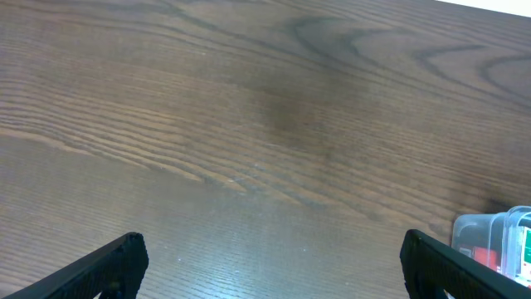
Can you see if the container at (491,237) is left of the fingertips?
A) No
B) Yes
A
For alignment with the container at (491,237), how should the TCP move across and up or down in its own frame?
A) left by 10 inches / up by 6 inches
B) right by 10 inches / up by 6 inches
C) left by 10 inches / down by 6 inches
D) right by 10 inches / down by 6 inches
D
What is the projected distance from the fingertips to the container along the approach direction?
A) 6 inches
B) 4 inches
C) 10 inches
A
